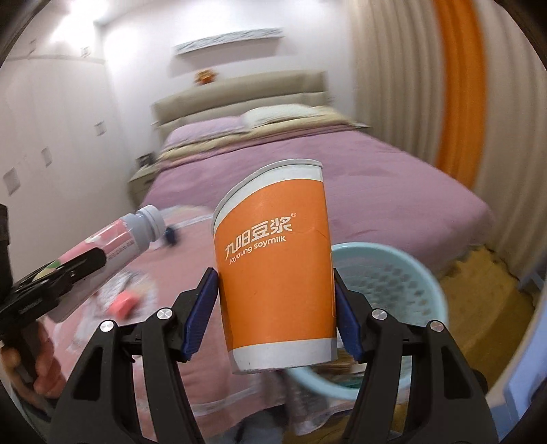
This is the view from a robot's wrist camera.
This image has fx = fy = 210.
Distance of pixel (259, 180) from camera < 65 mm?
no
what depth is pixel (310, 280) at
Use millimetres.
Pixel (310, 280) lies at roughly 90 mm from the camera.
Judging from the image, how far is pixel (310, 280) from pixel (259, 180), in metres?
The distance separating pixel (310, 280) and pixel (259, 180) is roughly 0.058 m.
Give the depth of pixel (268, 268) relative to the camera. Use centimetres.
In this image, the depth of pixel (268, 268) is roughly 9.3 cm.
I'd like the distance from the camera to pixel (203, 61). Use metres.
The range from the camera to pixel (203, 61) is 1.668 m.
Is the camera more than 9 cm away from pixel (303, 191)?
yes
